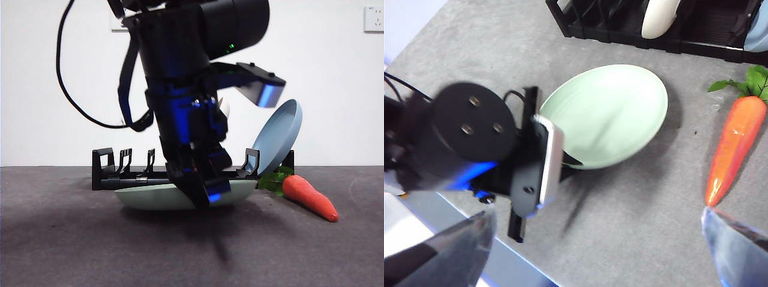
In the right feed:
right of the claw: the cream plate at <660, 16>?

Yes.

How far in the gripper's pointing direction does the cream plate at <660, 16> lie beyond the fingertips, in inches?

I'd say 12.3 inches.

